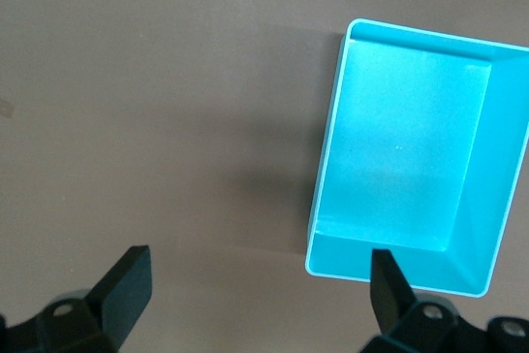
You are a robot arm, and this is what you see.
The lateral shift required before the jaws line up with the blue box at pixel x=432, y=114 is 22 cm to the right.
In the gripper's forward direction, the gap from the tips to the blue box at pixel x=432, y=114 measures 38 cm.
